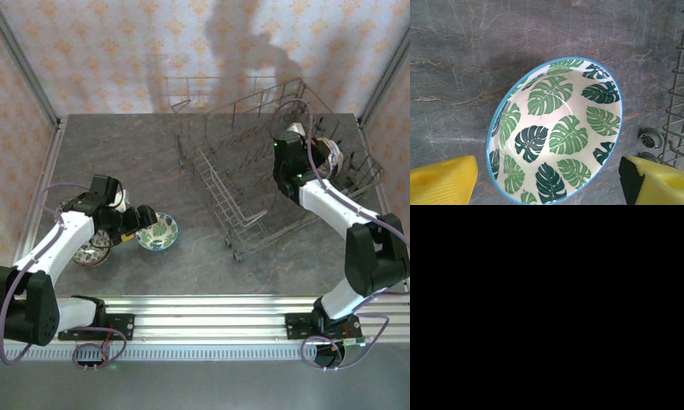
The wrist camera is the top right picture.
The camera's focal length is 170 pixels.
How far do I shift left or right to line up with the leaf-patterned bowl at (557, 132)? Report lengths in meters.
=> 0.011 m to the right.
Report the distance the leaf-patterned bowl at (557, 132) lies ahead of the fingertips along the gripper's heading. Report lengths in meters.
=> 0.080 m.
